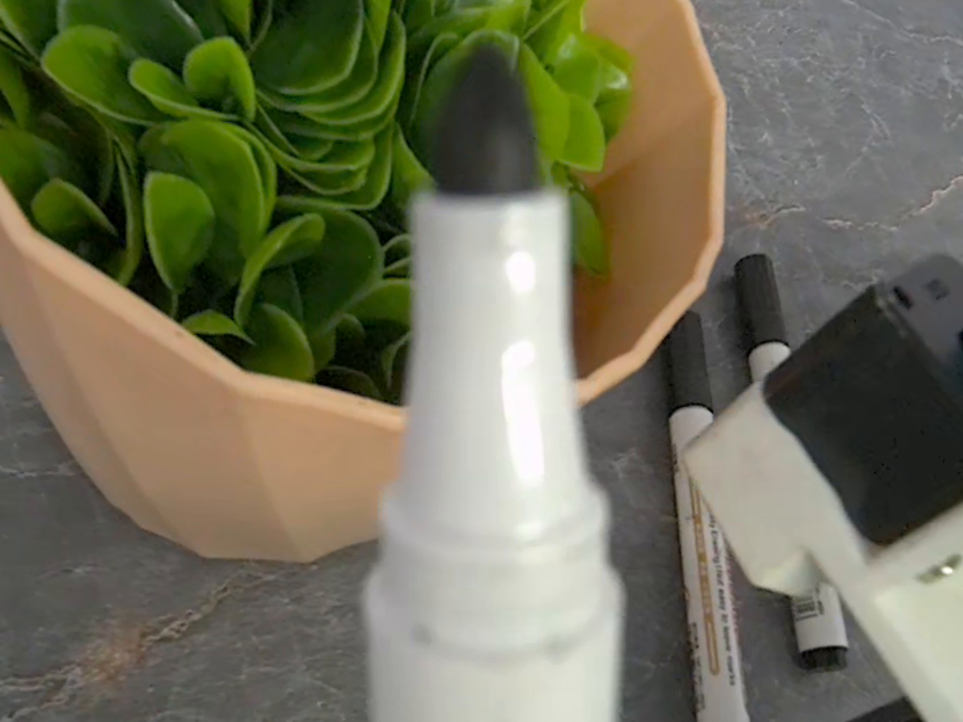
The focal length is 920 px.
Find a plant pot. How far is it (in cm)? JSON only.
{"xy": [278, 459], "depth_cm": 14.4}
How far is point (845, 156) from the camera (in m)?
0.39
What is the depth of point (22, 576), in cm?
21.5
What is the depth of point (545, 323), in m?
0.05
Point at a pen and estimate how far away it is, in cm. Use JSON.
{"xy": [491, 696], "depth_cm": 5.2}
